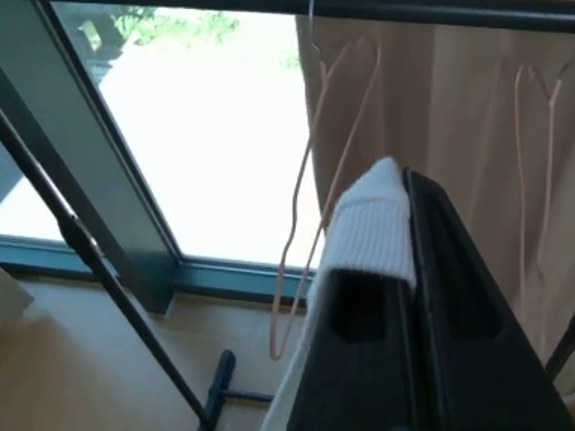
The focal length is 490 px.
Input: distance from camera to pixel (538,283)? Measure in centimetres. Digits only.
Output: 85.6
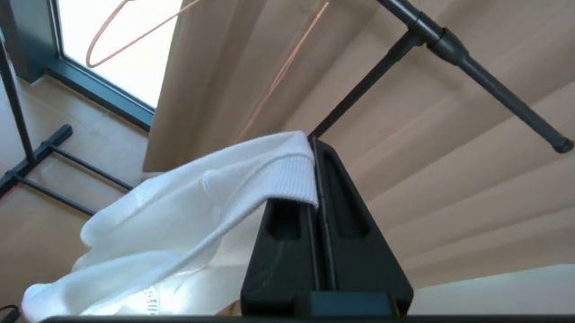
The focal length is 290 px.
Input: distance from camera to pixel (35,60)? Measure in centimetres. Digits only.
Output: 116.5
